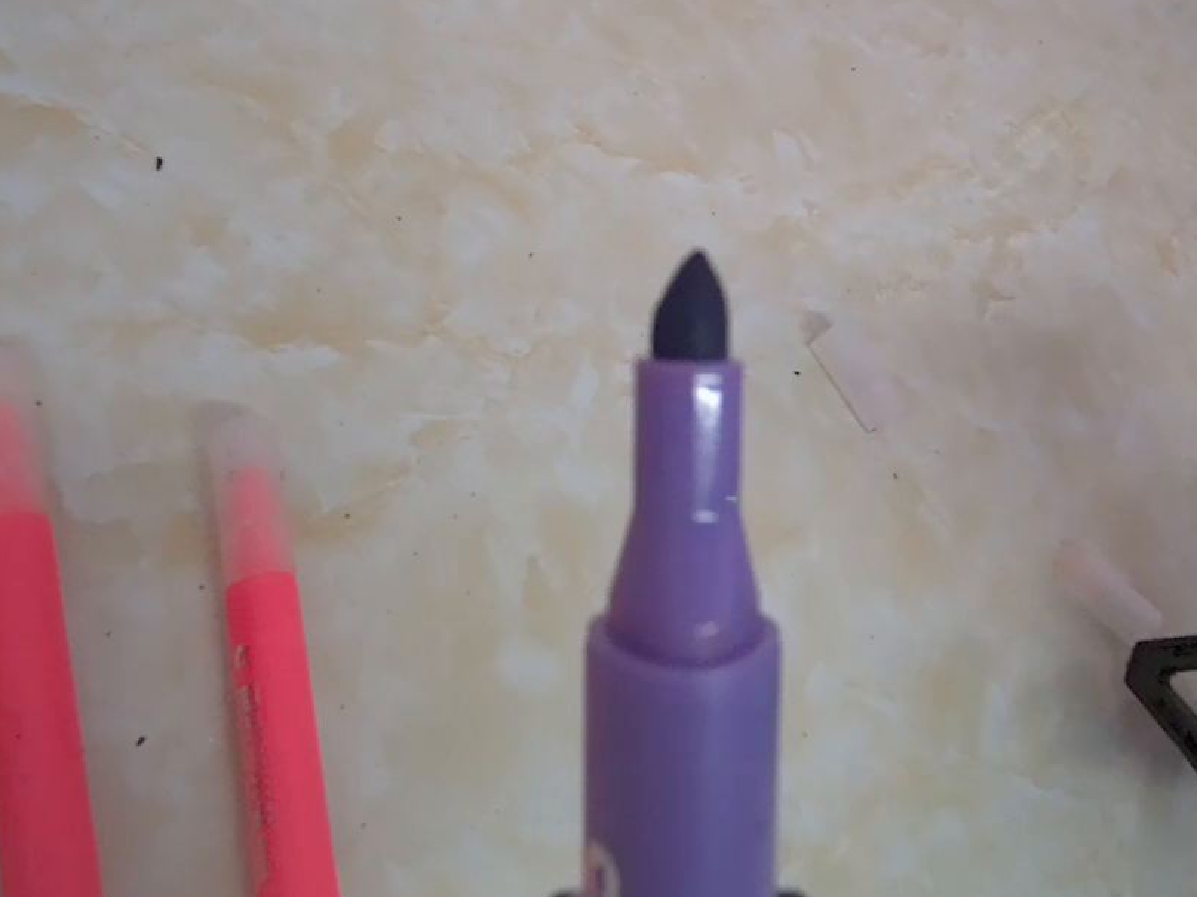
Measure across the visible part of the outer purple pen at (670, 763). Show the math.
Physical size ~ 1.3 cm
Edge pixels: (587, 761), (776, 766)
Size in pixels = sqrt((776 - 587)**2 + (766 - 761)**2) = 189 px
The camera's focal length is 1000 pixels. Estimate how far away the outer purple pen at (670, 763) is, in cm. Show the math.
Depth = focal length * physical size / size in pixels = 1000 * 1.3 / 189 = 6.9 cm
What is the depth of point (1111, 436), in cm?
40.5
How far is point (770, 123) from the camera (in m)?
0.388
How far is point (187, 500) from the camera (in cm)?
23.2
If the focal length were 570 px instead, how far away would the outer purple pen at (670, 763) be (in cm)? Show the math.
Depth = focal length * physical size / size in pixels = 570 * 1.3 / 189 = 3.9 cm
